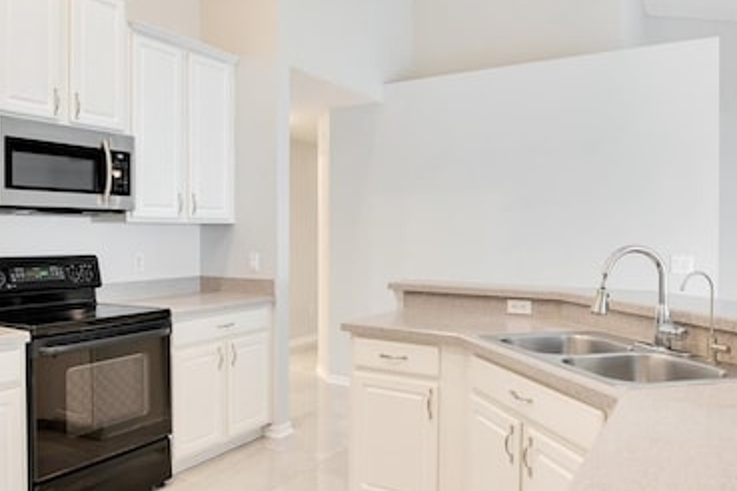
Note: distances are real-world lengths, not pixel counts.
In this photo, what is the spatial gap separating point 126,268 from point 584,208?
10.9ft

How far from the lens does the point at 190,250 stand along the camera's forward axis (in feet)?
13.8

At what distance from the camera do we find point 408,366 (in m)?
2.73

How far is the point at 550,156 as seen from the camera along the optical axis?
5.01m

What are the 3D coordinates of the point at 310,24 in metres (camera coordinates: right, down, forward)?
(-0.43, -1.58, 4.43)

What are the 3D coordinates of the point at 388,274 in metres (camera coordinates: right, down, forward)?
(0.15, 0.25, 5.46)

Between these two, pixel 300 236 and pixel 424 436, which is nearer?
pixel 424 436

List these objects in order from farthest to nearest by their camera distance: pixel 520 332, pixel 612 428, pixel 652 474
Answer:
pixel 520 332 > pixel 612 428 > pixel 652 474

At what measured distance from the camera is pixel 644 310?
250cm

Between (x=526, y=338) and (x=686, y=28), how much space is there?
224 inches

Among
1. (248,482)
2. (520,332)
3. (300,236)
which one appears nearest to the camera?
(520,332)

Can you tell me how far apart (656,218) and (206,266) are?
3.18 m

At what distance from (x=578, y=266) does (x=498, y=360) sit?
2.81 m

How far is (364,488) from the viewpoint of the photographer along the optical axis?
2.86 m

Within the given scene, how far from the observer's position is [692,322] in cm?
233

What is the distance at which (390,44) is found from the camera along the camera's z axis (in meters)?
5.64

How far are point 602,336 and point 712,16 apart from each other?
17.8 feet

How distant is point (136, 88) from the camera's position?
338 cm

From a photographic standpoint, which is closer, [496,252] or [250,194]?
[250,194]

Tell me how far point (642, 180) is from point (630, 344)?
258 centimetres

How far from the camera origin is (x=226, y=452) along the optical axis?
3694 mm

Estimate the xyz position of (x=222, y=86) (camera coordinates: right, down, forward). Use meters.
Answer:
(-0.97, -1.05, 4.01)

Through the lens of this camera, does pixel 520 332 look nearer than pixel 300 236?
Yes
